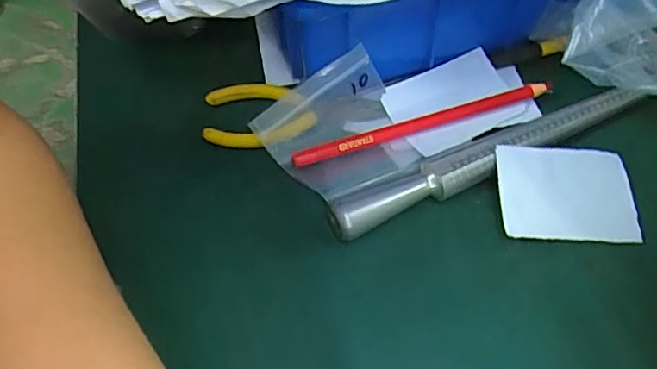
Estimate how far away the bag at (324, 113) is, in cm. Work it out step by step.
Edge pixels: (269, 154), (381, 79)
True span across the view ≈ 7.7 cm
Span in the image = √((381 − 269)² + (154 − 79)²) = 135 px
Focal length ≈ 540 px
Distance = focal length × true span ÷ span in the image = 540 × 7.7 ÷ 135 = 30.8 cm
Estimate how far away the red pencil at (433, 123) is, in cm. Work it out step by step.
Edge pixels: (292, 161), (548, 86)
True span across the view ≈ 15.9 cm
Span in the image = √((548 − 292)² + (161 − 86)²) = 267 px
Distance = focal length × true span ÷ span in the image = 540 × 15.9 ÷ 267 = 32.2 cm
